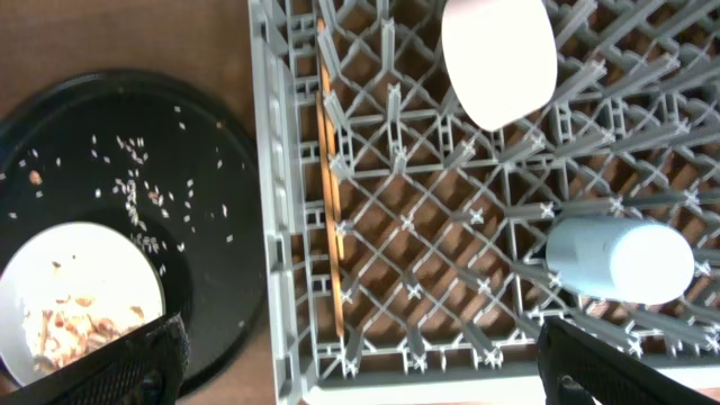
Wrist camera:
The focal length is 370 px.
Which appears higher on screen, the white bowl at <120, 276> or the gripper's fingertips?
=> The white bowl at <120, 276>.
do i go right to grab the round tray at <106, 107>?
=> No.
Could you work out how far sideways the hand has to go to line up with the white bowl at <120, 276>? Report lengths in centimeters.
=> Left by 25 centimeters.
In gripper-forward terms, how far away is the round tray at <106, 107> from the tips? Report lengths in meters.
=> 0.34 meters.
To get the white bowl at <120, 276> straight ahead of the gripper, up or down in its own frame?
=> Down.
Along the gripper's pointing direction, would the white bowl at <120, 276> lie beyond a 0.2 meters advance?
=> Yes.
